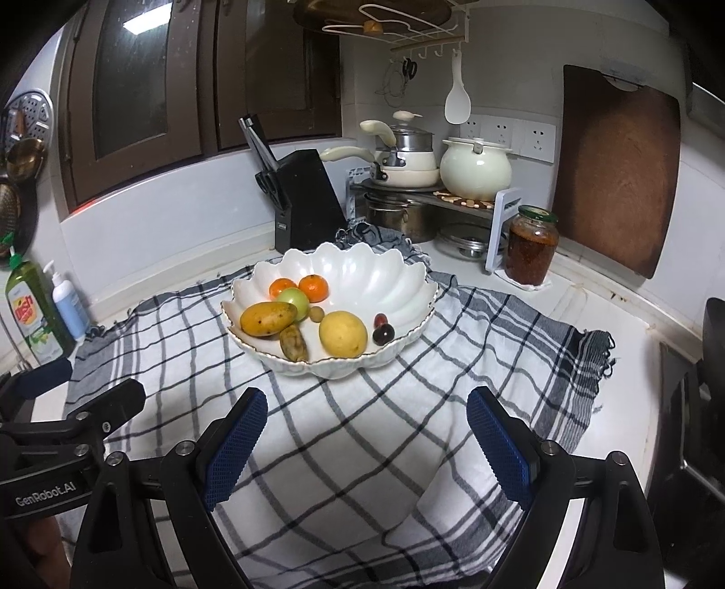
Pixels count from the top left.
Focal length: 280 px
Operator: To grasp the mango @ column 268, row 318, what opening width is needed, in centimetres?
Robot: 4.4 cm, roughly.
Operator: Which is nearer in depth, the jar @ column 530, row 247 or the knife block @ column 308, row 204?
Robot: The jar is closer.
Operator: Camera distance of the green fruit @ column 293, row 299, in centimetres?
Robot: 37.3 cm.
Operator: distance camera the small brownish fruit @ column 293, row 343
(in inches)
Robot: Somewhere near 12.1 in.
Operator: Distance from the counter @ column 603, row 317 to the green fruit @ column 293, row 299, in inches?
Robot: Somewhere around 22.2 in.
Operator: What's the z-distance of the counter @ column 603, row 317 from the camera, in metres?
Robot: About 0.402 m from the camera.
